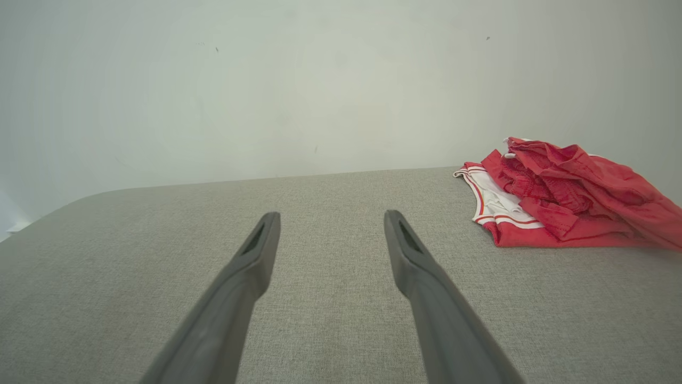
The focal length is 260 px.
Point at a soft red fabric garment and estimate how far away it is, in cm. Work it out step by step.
Pixel: (583, 193)
Opposite edges: (578, 238), (588, 154)
Span in the image = √((588 - 578)² + (238 - 154)²) = 85 px
True span ≈ 8.3 cm
Depth = focal length × true span / span in the image = 260 × 8.3 / 85 = 25.4 cm
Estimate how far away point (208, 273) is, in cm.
27.6
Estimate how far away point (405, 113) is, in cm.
59.7
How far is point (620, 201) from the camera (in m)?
0.238
